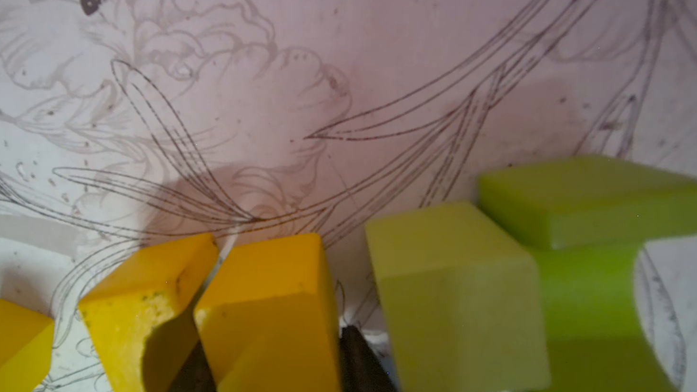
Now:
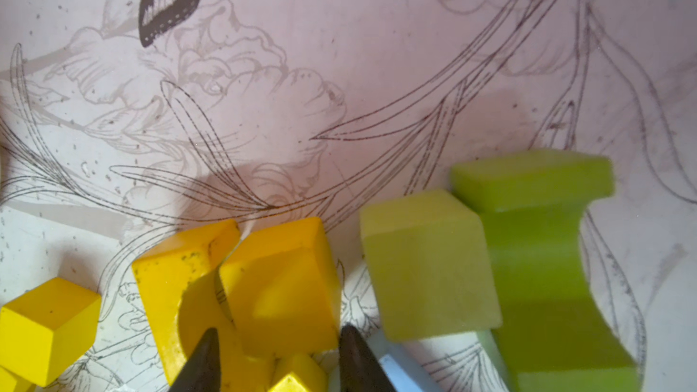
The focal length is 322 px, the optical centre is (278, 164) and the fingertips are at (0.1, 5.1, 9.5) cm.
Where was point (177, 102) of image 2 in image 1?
[135, 88]
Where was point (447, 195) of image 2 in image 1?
[475, 211]
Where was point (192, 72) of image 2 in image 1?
[152, 50]
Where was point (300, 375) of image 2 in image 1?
out of view
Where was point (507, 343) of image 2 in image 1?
out of view
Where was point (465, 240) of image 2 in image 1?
[512, 287]
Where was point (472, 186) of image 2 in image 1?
[513, 208]
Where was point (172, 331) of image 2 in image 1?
[135, 383]
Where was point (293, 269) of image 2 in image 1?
[288, 316]
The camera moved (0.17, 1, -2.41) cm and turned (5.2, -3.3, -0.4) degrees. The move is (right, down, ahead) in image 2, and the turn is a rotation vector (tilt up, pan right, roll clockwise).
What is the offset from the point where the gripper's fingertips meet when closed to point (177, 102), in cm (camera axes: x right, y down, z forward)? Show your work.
Same point in image 1: (135, 88)
Lens distortion: small
Without the rotation = (135, 88) rotated by (-5.2, 3.3, 0.4) degrees = (159, 119)
Disparity in x = 159 - 177 = -18 px
Pixels from centre = 159 - 278 = -119 px
Depth = (focal length × move right - pixels from centre × move ahead) / disparity = (322 × 0.17 - (-119) × (-2.41)) / (-18) = (54.74 - 286.79) / (-18) = -232.05 / (-18) = 12.9 cm
Right of the camera ≈ -4.0 cm
Down from the camera ≈ -2.3 cm
From the fingertips = (right, down, depth) - fingertips = (-4.0, -2.3, 12.9) - (0.1, 5.1, 9.5) = (-4.1, -7.4, 3.4) cm
Is that point where the fingertips would close? no
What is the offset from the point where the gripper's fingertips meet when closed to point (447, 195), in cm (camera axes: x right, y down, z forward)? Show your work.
Same point in image 1: (475, 211)
Lens distortion: small
Without the rotation = (475, 211) rotated by (-5.2, 3.3, 0.4) degrees = (505, 245)
Disparity in x = 505 - 447 = 58 px
Pixels from centre = 505 - 278 = 227 px
Depth = (focal length × move right - pixels from centre × move ahead) / disparity = (322 × 0.17 - 227 × (-2.41)) / 58 = (54.74 - (-547.07)) / 58 = 601.81 / 58 = 10.4 cm
Right of the camera = (x - centre x) × depth / focal length = (447 - 278) × 10.4 / 322 = 5.5 cm
Down from the camera = (y - centre y) × depth / focal length = (195 - 164) × 10.4 / 322 = 1.0 cm
From the fingertips = (right, down, depth) - fingertips = (5.5, 1.0, 10.4) - (0.1, 5.1, 9.5) = (5.4, -4.1, 0.9) cm
Is that point where the fingertips would close? no
